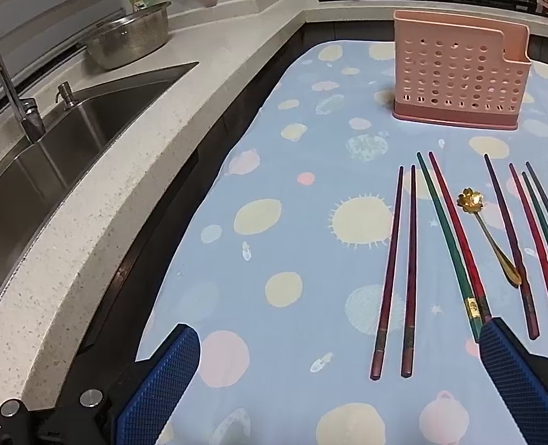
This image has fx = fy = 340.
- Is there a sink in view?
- Yes, on the left.
- Okay, point (517, 40) versus point (462, 315): which one's closer to the camera?
- point (462, 315)
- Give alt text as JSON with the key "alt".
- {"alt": "Chopsticks and a gold spoon on a blue patterned cloth near a pink basket and a sink"}
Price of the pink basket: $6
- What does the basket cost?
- The basket costs $6.
- Can you tell me which is farther away, point (311, 113) or the blue dotted tablecloth at (280, 218)?
- point (311, 113)
- Where along the depth axis is point (243, 239), counting from the camera?
- approx. 34.1 centimeters
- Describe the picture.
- Chopsticks and a gold spoon lie on a light blue patterned cloth beside a pink basket, with a countertop and metal sink on the left.
- For point (101, 209) and point (85, 378), whose distance to the camera is larger?
- point (101, 209)
